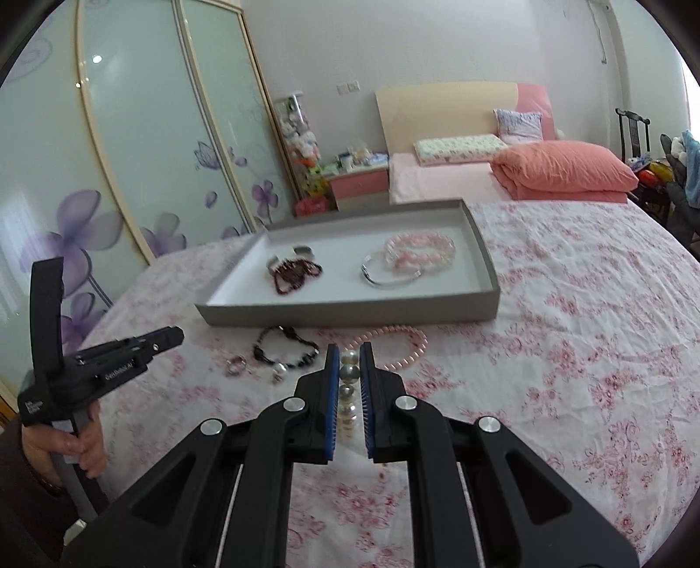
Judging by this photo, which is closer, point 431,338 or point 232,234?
point 431,338

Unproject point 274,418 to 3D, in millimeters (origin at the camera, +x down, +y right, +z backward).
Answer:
(40, -22, -71)

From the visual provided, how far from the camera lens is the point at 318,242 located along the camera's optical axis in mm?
402

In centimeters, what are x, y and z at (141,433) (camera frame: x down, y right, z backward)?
(15.7, -21.7, -18.5)

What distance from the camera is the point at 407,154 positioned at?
6.135ft

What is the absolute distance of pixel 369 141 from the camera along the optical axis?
2.009 meters

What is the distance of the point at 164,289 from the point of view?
0.438 meters

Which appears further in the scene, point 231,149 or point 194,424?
point 231,149

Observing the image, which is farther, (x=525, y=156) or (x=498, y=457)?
(x=525, y=156)

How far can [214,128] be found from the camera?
1257 mm

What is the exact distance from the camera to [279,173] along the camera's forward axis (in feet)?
6.747

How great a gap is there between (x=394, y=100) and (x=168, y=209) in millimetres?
1735

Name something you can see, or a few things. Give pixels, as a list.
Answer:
- white pearl bracelet (348, 372)

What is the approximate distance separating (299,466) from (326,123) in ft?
7.611

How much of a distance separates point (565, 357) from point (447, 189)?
4.097ft

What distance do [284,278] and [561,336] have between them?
31.1 cm

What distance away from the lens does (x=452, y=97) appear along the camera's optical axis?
1.595 meters

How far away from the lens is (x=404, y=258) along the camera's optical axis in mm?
295
